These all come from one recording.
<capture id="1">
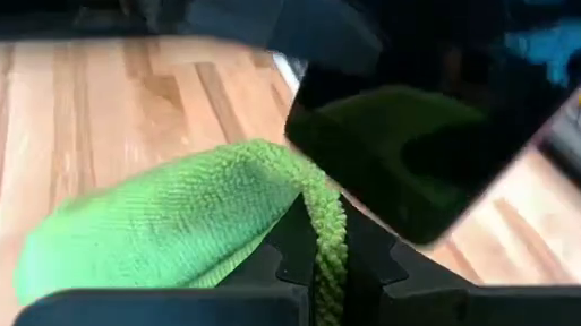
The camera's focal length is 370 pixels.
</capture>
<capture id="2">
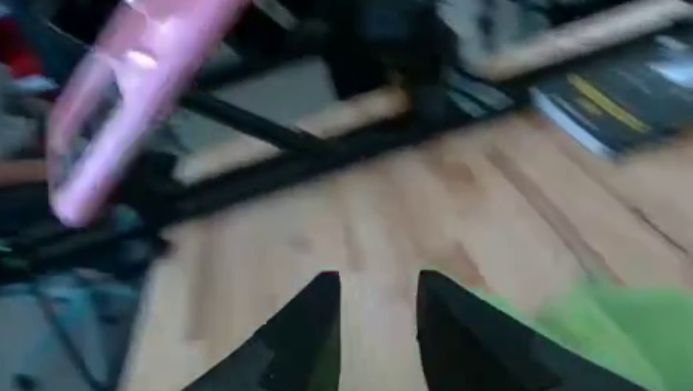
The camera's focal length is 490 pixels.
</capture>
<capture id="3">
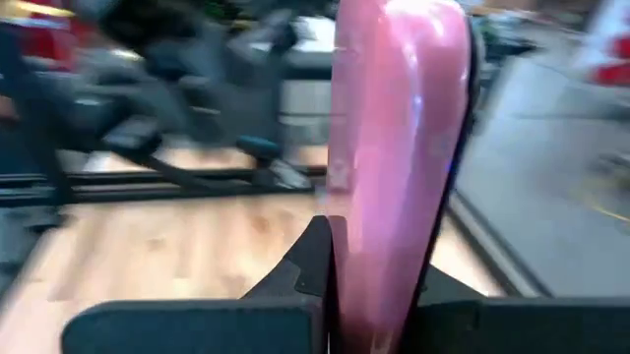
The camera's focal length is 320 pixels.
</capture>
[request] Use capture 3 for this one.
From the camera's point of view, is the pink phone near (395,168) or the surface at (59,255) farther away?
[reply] The surface at (59,255).
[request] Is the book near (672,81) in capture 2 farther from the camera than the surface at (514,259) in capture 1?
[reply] Yes.
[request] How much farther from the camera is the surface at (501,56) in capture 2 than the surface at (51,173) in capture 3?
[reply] 17.1cm.
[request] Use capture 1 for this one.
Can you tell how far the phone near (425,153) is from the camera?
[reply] 11.4cm.
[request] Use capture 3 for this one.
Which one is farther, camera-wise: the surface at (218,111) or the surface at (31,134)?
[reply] The surface at (31,134).
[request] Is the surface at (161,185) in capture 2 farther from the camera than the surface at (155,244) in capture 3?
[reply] Yes.
